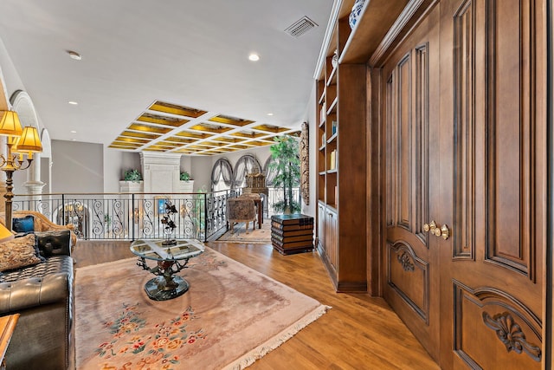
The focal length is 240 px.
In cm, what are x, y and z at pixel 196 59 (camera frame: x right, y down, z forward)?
(-96, -148, 283)

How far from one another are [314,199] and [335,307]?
6.94ft

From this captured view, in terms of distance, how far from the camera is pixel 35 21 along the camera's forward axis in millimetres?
2156

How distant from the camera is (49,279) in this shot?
4.47 ft

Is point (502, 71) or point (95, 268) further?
point (95, 268)

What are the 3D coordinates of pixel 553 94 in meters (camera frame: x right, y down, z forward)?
(0.86, -0.28, 0.74)

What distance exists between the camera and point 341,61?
2250 mm

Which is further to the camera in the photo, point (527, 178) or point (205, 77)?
point (205, 77)

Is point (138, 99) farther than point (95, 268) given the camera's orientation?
Yes

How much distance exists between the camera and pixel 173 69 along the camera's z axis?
3064 millimetres

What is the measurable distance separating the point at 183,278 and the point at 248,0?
281cm

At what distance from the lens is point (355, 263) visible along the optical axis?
7.64ft

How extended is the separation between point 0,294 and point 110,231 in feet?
33.1

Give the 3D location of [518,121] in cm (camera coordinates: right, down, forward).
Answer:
(91, -24, 90)

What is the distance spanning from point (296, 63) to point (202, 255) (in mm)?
3008

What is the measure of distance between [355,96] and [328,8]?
793mm

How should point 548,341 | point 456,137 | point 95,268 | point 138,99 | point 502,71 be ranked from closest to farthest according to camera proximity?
point 548,341 < point 502,71 < point 456,137 < point 95,268 < point 138,99

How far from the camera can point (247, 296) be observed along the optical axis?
7.55 ft

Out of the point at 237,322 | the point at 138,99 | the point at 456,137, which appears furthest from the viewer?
the point at 138,99

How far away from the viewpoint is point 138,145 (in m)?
8.75

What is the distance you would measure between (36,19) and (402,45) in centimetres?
314

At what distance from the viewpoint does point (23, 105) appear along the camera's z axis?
3.90 m

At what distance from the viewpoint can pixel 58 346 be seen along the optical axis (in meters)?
1.34
